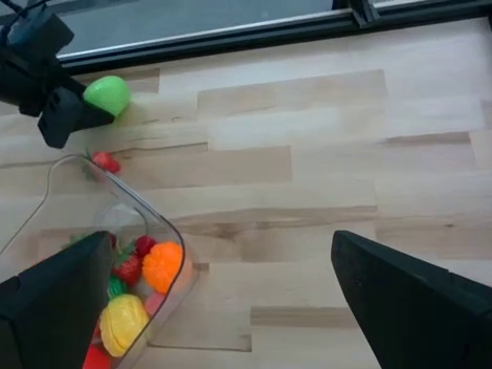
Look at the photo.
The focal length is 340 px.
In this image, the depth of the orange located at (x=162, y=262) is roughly 35 cm.
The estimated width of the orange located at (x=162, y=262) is 4 cm.
